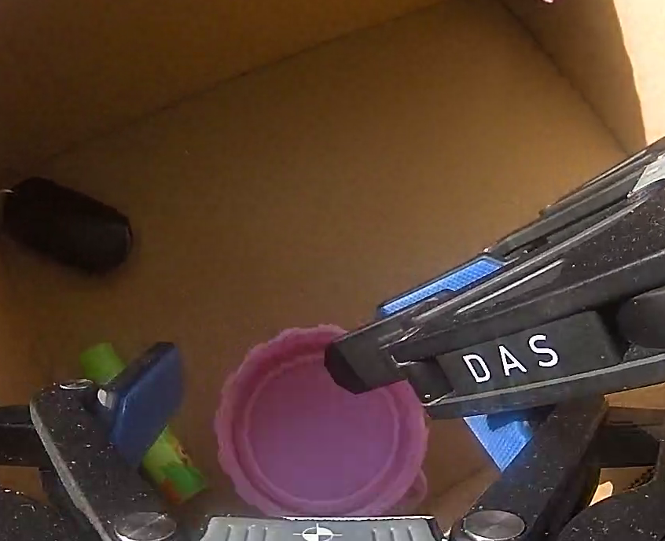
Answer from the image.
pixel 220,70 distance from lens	9.6 inches
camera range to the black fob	8.3 inches
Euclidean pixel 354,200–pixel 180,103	3.5 inches
